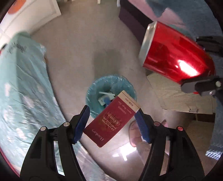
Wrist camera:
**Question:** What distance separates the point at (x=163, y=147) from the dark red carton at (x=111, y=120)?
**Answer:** 5.8 cm

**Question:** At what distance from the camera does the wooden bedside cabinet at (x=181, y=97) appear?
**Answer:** 38.6 cm

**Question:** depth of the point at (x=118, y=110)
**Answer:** 8.9 cm

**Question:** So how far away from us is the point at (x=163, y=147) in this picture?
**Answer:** 4.4 cm

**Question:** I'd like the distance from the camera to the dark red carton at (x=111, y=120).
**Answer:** 8.6 cm

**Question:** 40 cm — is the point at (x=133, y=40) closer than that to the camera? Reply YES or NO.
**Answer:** NO

